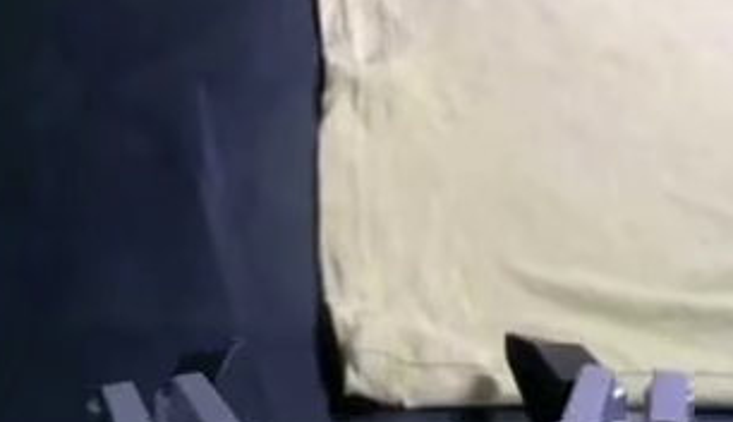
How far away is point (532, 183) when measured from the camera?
1.078ft

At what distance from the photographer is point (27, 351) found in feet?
0.750

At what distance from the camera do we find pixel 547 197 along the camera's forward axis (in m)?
0.323

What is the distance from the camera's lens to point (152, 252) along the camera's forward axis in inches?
10.47

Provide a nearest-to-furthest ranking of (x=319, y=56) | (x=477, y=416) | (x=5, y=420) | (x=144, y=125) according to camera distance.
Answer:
(x=5, y=420)
(x=477, y=416)
(x=144, y=125)
(x=319, y=56)

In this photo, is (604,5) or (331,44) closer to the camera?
(331,44)

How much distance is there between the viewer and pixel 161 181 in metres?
0.294

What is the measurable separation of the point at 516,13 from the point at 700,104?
0.112 m

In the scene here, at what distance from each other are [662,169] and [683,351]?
0.349 feet

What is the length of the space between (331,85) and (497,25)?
12.3 cm

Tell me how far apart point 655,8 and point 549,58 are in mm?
116

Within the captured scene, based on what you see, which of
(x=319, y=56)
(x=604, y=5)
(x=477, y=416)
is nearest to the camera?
(x=477, y=416)

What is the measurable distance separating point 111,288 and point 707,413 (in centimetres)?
19.5

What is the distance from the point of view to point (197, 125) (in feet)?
1.061

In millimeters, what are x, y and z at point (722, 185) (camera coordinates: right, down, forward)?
(157, -11, 348)

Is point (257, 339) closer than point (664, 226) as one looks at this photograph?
Yes

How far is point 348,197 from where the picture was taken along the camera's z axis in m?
0.302

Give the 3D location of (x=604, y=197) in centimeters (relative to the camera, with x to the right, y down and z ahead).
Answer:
(9.9, -0.6, 32.9)

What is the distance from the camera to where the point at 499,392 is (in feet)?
0.795

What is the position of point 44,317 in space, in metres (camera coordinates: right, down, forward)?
(-0.098, 0.032, 0.238)

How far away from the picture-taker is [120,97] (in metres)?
0.329

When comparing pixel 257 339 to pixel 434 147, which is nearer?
pixel 257 339
